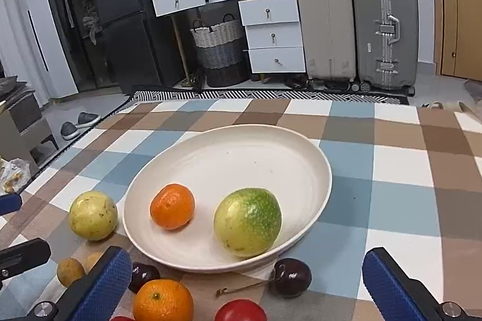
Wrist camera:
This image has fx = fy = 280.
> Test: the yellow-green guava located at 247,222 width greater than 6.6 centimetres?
no
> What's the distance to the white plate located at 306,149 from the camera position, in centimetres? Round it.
28 centimetres
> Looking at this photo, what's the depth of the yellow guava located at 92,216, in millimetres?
229 millimetres
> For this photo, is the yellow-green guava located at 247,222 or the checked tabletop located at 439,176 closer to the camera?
the yellow-green guava
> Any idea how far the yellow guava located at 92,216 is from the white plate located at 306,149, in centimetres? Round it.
22 centimetres
